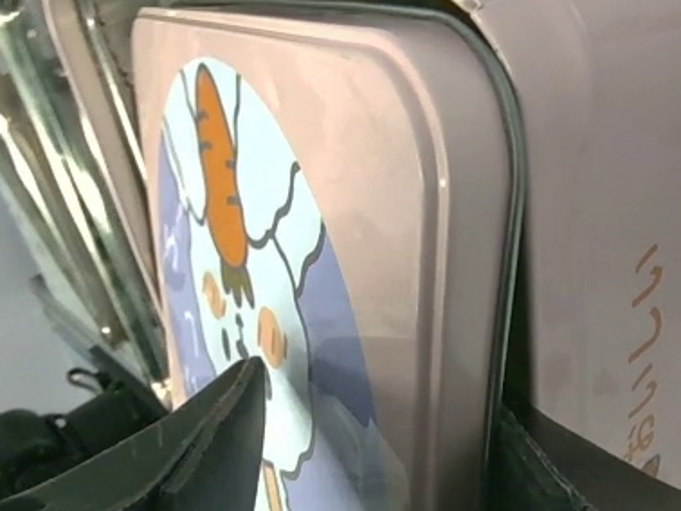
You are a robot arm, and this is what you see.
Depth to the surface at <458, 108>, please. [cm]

The depth is 8.7 centimeters.

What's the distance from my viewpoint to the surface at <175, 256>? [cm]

The camera is 19.1 centimeters from the surface at <175, 256>.

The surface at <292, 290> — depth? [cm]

The surface at <292, 290> sits about 13.0 centimeters away.

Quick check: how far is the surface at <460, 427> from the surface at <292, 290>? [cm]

Straight line: 4.2 centimeters.

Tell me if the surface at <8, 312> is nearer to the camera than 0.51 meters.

No

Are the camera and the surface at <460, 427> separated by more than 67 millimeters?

Yes

